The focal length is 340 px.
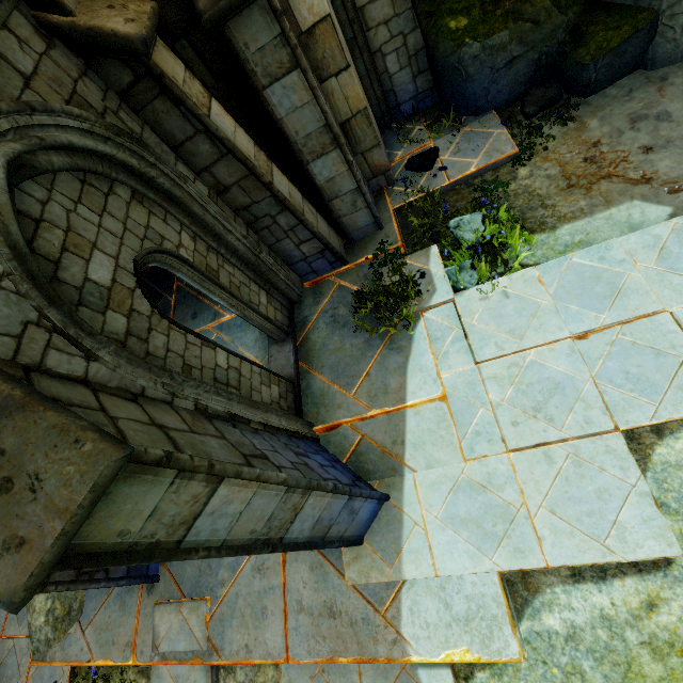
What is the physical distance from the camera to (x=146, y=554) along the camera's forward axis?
211 cm

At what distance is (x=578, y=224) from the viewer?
493 cm

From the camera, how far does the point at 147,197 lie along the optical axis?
152 inches

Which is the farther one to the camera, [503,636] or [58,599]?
[58,599]

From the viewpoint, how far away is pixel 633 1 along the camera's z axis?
4.86m

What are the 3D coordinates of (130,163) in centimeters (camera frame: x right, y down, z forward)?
(-218, -184, 353)

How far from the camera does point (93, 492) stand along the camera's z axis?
1586 mm

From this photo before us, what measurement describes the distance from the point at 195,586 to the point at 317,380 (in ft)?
11.7

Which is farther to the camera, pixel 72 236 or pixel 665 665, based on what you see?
pixel 665 665

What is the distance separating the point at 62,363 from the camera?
2242 mm

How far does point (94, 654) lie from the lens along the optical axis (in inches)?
214

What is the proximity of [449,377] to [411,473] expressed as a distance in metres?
1.38

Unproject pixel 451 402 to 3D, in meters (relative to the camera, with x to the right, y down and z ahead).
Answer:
(1.47, 0.82, 4.56)

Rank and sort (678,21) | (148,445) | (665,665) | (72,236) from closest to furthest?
(148,445) < (72,236) < (665,665) < (678,21)

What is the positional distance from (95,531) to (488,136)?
24.2ft

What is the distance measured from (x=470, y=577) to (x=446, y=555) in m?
0.30

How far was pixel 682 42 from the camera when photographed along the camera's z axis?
195 inches

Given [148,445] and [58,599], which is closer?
[148,445]

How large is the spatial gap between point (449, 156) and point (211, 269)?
473 cm

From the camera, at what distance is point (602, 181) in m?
5.01

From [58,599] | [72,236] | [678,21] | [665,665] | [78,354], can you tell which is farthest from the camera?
[58,599]

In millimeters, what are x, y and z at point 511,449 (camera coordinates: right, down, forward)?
(2015, 1282, 4043)

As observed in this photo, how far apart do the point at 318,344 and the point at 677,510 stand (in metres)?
4.77
